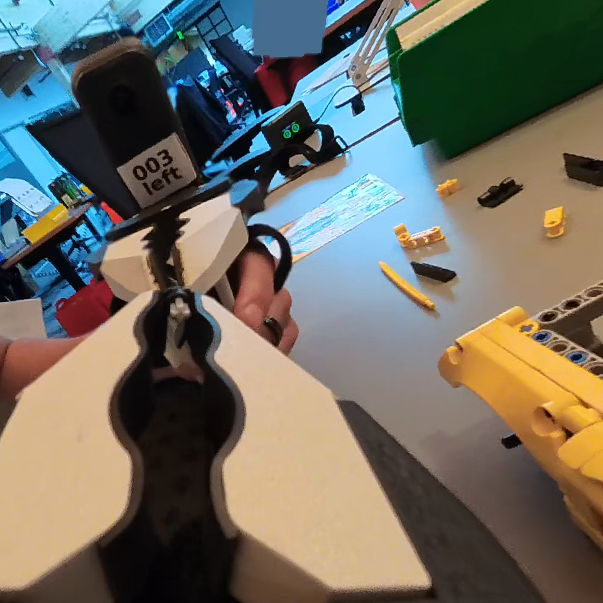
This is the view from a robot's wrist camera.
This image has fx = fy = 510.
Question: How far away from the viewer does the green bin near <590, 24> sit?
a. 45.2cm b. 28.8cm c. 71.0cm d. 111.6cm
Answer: a

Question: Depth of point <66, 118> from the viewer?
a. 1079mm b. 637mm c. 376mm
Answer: a

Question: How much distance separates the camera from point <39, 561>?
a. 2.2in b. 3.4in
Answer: a

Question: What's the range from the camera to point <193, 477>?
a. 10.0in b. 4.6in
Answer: a

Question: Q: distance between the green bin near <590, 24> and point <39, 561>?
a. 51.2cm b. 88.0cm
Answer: a

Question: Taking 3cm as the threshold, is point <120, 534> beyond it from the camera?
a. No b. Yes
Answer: b

